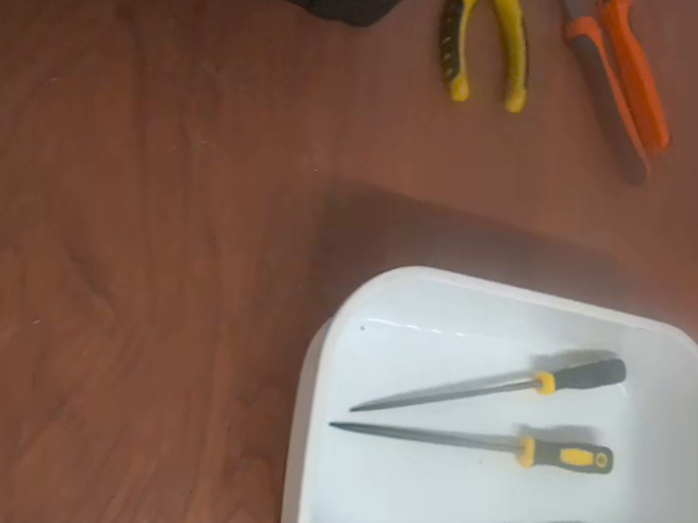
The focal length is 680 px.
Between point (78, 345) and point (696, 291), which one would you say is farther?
point (696, 291)

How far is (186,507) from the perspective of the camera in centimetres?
32.4

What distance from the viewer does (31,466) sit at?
30.6cm

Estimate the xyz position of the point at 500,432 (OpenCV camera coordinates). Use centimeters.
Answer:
(8.9, 9.3, 38.5)

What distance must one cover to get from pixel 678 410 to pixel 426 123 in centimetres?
22.1

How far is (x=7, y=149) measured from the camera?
1.055 ft

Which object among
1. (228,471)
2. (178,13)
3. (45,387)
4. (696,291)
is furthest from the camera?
(696,291)

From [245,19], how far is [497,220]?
177mm

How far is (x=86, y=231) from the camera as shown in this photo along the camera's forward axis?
1.073 feet

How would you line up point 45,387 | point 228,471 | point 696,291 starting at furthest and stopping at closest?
1. point 696,291
2. point 228,471
3. point 45,387

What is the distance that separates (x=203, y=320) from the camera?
0.339 metres

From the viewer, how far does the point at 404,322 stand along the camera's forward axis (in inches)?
14.49

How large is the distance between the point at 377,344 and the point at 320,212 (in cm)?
7.3

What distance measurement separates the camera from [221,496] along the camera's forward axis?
330 mm

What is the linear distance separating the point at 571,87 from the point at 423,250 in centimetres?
16.1

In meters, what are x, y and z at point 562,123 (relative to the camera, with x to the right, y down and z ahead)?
(0.143, -0.085, 0.437)

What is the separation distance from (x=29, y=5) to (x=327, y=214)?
0.534 feet

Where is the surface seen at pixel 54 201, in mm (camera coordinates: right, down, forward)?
(-129, -25, 325)

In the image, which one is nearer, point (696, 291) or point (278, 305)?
point (278, 305)

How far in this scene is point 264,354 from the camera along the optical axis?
1.138ft

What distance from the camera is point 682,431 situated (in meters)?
0.384

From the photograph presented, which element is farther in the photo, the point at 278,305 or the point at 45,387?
the point at 278,305

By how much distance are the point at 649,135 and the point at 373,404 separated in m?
0.265
